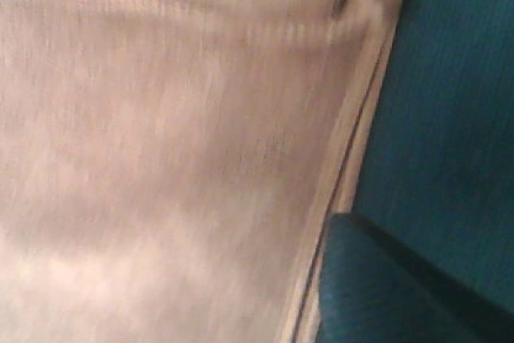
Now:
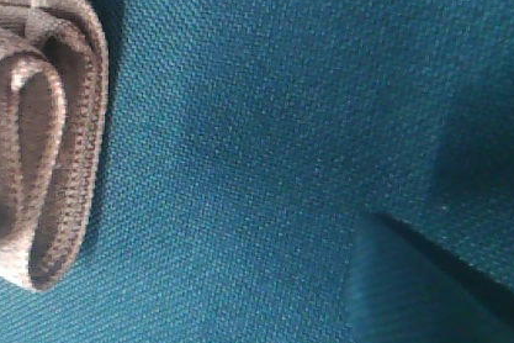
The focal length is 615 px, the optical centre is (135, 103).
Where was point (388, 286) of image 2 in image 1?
on the gripper
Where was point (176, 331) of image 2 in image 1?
out of view
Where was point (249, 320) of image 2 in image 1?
out of view
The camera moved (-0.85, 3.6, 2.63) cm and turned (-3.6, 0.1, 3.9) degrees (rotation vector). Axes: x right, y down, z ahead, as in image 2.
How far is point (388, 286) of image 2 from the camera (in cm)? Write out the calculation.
In image 1: it moves with the camera, so can't triangulate
Estimated depth ≈ 10.4 cm
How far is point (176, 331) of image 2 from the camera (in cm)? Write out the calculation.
In image 1: out of view, so can't triangulate
Estimated depth ≈ 18.7 cm
